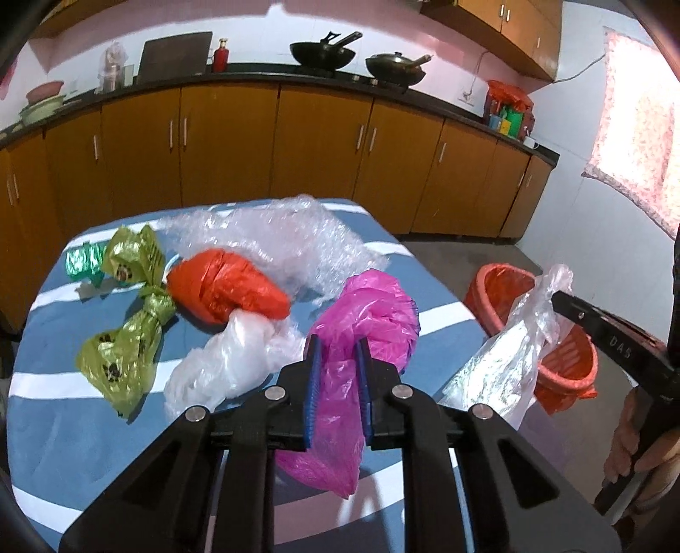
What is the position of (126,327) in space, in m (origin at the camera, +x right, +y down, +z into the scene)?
(-0.175, 0.042, 0.160)

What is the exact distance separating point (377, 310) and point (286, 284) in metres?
0.138

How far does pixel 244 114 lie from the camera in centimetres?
79.0

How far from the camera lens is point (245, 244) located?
8.88 inches

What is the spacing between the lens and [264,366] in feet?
0.559

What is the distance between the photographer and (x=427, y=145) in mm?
1073

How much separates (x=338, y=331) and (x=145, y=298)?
191mm

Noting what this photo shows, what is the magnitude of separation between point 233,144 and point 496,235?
171.7 centimetres

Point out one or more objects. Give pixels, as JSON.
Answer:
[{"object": "curtained window", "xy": [637, 127]}]

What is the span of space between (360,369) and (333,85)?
1040 mm

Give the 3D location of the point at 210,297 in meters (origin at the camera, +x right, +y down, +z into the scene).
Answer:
(-0.104, 0.016, 0.192)

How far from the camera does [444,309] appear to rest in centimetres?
29.0

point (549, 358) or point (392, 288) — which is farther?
point (549, 358)

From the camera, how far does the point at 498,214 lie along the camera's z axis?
1483mm

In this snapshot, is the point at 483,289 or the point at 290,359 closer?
the point at 290,359

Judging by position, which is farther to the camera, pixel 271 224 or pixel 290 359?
pixel 271 224

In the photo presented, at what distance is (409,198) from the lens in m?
1.241

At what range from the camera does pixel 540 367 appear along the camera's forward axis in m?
0.230
